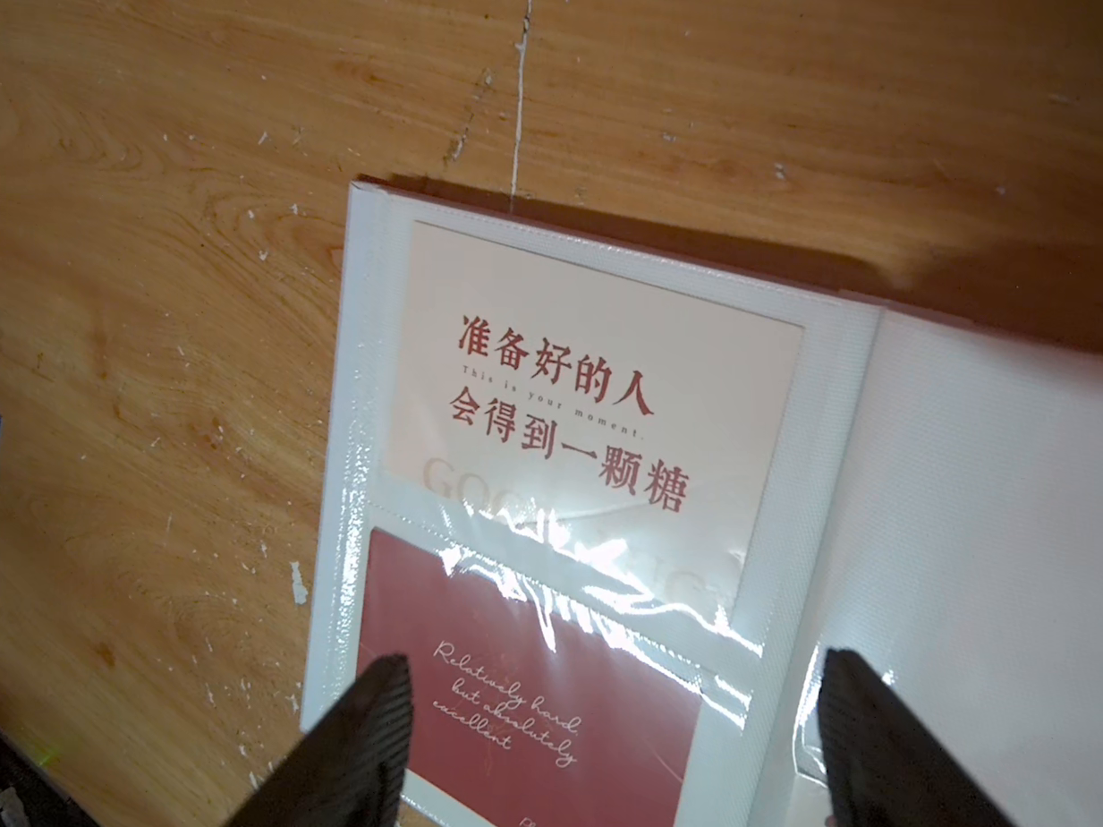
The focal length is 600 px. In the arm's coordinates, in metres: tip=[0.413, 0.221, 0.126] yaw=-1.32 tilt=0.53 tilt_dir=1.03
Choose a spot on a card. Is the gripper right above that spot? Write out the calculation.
Card: pixel (555, 728)
Where the gripper would land: (743, 499)
Error right in the image ≈ -0.068 m
Error up in the image ≈ -0.092 m
Image right, in the arm's axes = (cos(yaw), sin(yaw)) = (cos(-1.32), sin(-1.32)) = (0.248, -0.969)
Image up, in the arm's axes = (-sin(yaw), cos(yaw)) = (0.969, 0.248)
Move = error right * image right + error up * image up = -0.068 * (0.248, -0.969) + (-0.092) * (0.969, 0.248) = (-0.106, 0.043) m
Target = tip + move = (0.413, 0.221) + (-0.106, 0.043) = (0.307, 0.264) m
Length of the move = sqrt((-0.106)^2 + 0.043^2) = 0.114 m
Lined up (within 0.02 m)? 0.114 >= 0.02, so no
